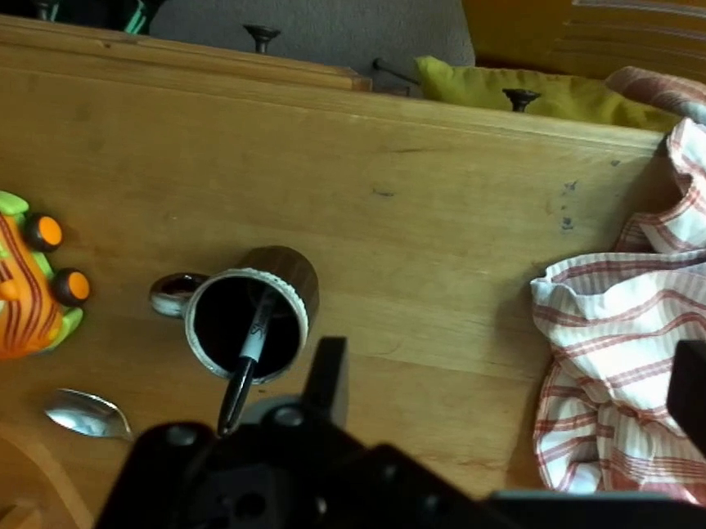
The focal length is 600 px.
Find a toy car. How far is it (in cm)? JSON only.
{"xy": [0, 279], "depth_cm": 40.2}
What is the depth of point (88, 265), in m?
0.451
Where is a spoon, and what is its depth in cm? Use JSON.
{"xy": [87, 413], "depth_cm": 47.8}
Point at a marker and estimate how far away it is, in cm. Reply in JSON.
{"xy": [248, 360], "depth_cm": 37.1}
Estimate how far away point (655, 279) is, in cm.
38.8
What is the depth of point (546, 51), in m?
0.634
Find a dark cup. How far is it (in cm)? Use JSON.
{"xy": [297, 279], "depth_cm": 38.2}
